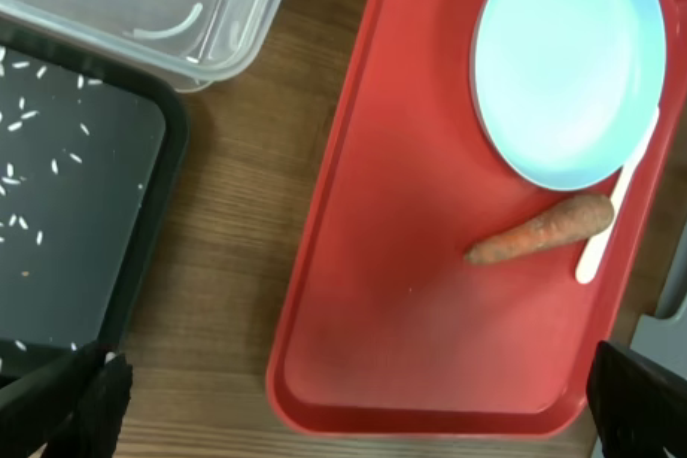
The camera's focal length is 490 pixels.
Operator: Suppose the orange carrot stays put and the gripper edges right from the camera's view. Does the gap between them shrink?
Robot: Yes.
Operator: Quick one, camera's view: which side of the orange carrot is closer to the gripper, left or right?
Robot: Left.
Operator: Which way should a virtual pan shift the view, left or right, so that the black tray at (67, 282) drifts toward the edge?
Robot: Right.
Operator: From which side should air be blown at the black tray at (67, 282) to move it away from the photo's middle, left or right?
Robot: Right.
